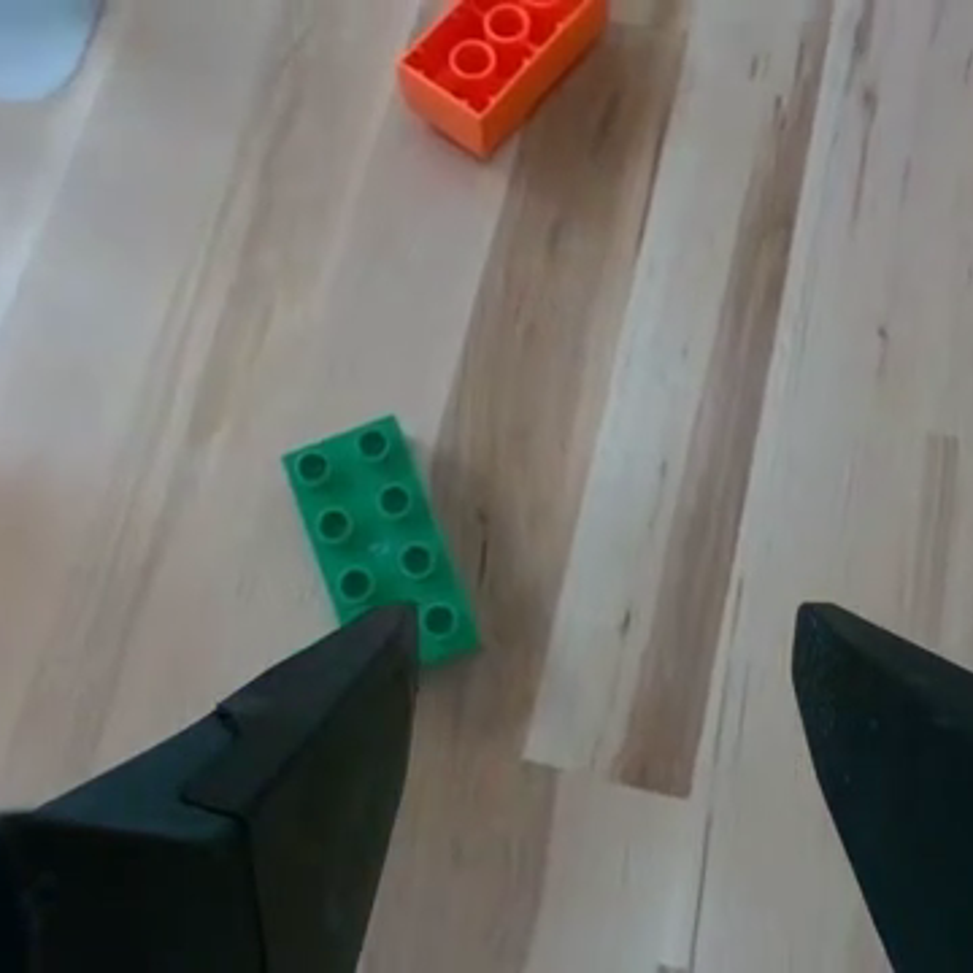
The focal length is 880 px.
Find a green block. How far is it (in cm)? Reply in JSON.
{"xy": [377, 536], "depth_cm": 21.9}
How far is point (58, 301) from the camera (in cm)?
25.6
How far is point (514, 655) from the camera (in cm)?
23.4
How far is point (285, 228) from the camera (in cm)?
26.2
